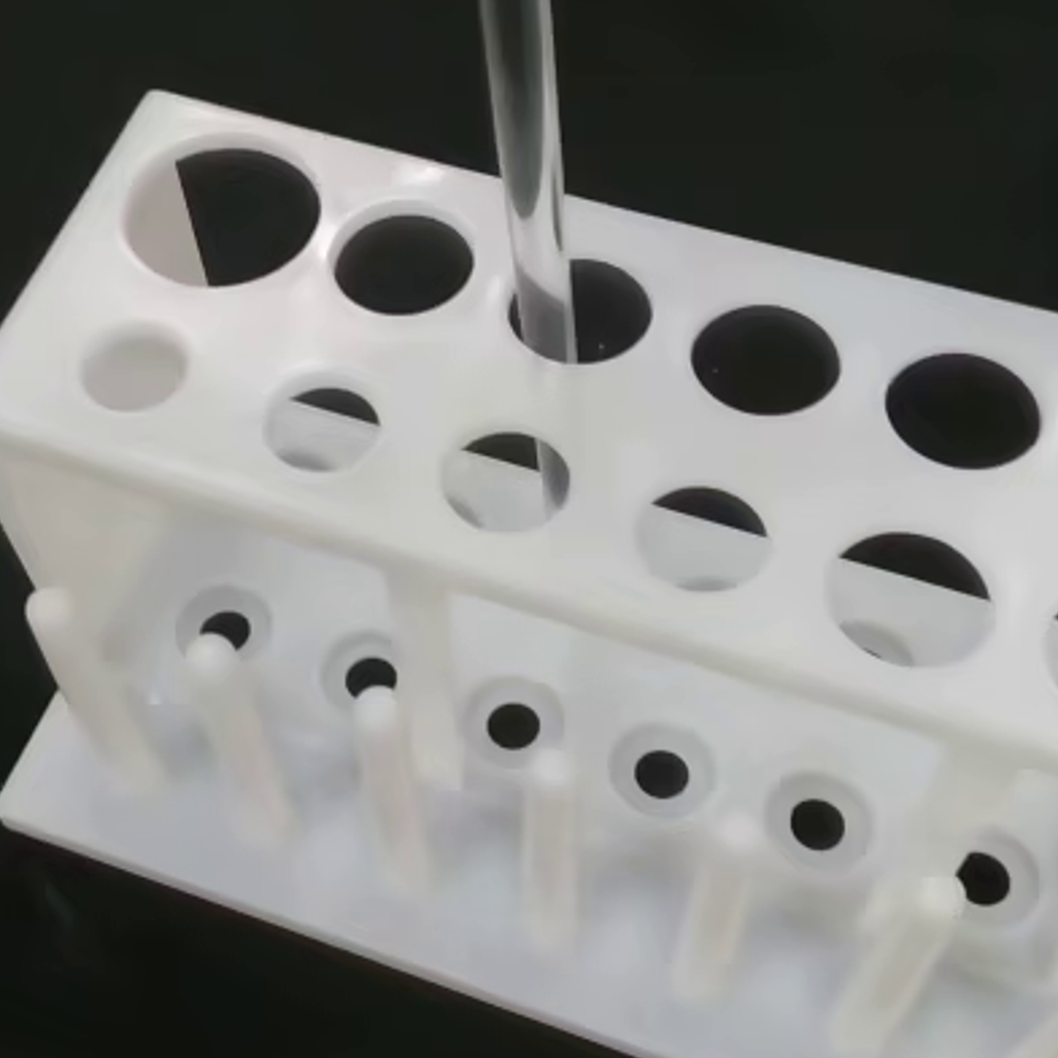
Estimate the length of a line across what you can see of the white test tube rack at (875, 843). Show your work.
Real span: about 13.1 cm
Edges: (570, 1029), (765, 246)
Span in the image = sqrt((765 - 570)^2 + (1029 - 246)^2) = 807 px
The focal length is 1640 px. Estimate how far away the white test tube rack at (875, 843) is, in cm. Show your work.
Distance = focal length * real span / span in the image = 1640 * 13.1 / 807 = 26.6 cm
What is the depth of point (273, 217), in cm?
37.5
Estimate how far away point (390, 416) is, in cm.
23.7
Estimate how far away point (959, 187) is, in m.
0.37
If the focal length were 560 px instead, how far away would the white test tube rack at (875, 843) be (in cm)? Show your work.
Distance = focal length * real span / span in the image = 560 * 13.1 / 807 = 9.1 cm
